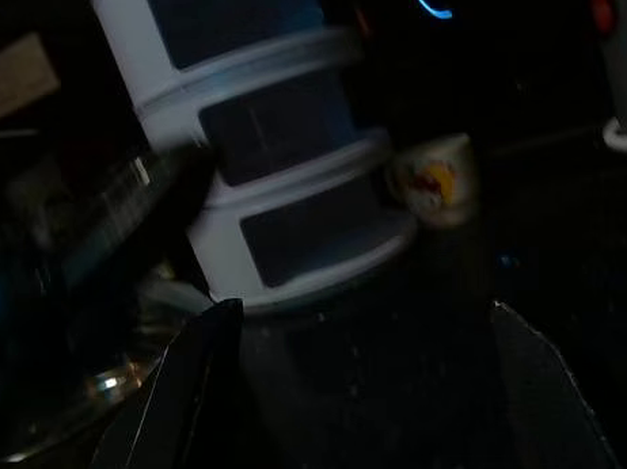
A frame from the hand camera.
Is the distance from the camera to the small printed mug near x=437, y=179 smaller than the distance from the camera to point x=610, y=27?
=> no
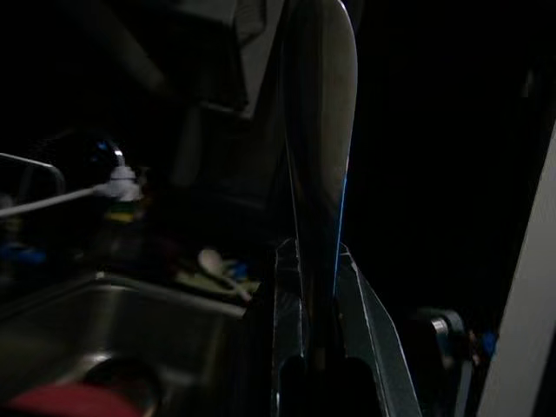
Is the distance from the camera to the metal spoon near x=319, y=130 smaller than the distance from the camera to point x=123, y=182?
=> yes
